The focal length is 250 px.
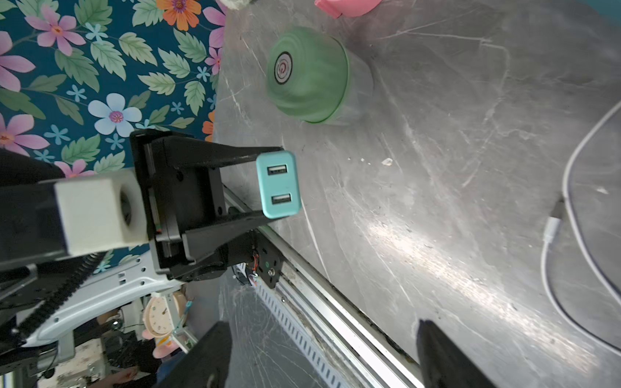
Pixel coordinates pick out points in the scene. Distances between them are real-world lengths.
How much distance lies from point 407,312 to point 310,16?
40.3 cm

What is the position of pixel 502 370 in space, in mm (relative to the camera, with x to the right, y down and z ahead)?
(181, 156, 227)

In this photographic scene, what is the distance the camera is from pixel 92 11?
1.552 ft

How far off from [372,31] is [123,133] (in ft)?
1.910

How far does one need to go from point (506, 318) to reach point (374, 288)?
13.7 cm

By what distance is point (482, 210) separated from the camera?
0.759 feet

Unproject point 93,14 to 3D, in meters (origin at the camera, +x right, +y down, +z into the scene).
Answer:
(-0.408, -0.314, 0.474)

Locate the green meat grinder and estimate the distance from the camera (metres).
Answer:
[308,74], 0.238 metres

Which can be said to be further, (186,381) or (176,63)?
(176,63)

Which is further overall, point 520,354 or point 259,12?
point 259,12

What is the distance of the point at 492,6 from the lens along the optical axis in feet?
0.711

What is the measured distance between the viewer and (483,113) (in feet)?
0.740

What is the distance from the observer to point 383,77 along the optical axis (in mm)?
294

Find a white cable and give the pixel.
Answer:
[551,229]

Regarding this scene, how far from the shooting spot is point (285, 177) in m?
0.166

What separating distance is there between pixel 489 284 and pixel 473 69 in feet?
0.627

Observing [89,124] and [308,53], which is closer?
[308,53]

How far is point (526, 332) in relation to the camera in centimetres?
21.4

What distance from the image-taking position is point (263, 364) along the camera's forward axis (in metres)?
0.505
